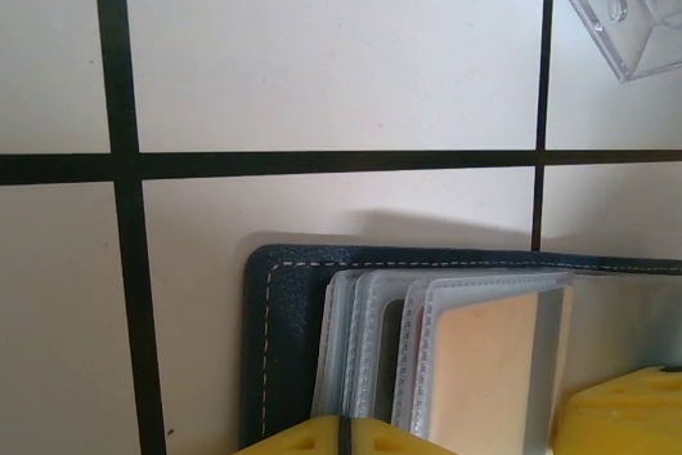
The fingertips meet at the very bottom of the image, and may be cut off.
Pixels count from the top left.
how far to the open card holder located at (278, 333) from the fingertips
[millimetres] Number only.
25

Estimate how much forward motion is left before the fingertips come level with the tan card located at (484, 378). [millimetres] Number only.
14

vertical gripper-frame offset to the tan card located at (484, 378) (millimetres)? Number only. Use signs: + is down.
-3

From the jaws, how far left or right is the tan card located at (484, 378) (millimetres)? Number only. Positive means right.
29

